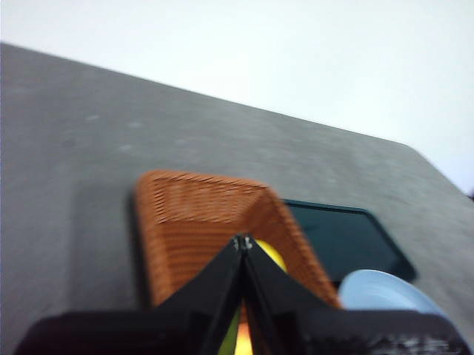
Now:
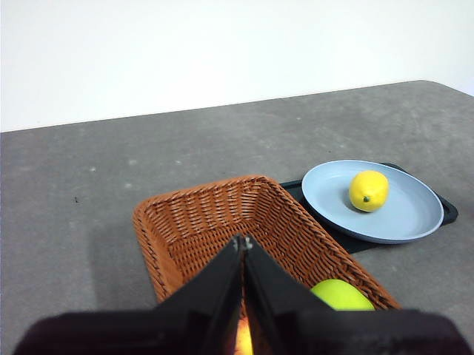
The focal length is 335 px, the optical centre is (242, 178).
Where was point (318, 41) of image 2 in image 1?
[337, 76]
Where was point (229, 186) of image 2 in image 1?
[233, 184]
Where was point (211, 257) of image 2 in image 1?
[197, 249]
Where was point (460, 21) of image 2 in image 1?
[457, 106]
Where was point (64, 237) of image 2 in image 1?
[51, 178]
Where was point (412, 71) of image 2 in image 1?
[402, 134]
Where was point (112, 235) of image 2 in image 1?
[102, 193]
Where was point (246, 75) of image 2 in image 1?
[263, 82]
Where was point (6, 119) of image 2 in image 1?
[13, 31]
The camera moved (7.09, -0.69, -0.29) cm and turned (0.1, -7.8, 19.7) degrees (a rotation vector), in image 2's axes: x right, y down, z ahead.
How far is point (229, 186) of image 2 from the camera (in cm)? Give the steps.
In image 1: (233, 184)
Lens distortion: small
With the camera's turn undone = (233, 184) rotated by (-0.1, 7.8, -19.7) degrees = (281, 180)
Parallax in x = 281 − 229 = 52 px
Pixels from centre = 281 − 242 = 39 px
Depth = (focal length × move right − pixels from centre × move ahead) ÷ parallax = (335 × 7.09 − 39 × (-0.29)) ÷ 52 = (2375.15 − (-11.31)) ÷ 52 = 2386.46 ÷ 52 = 45.9 cm
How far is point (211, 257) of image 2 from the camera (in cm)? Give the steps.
In image 1: (197, 249)
Lens distortion: small
With the camera's turn undone = (197, 249) rotated by (-0.1, 7.8, -19.7) degrees = (268, 253)
Parallax in x = 268 − 211 = 57 px
Pixels from centre = 268 − 242 = 26 px
Depth = (focal length × move right − pixels from centre × move ahead) ÷ parallax = (335 × 7.09 − 26 × (-0.29)) ÷ 57 = (2375.15 − (-7.54)) ÷ 57 = 2382.69 ÷ 57 = 41.8 cm
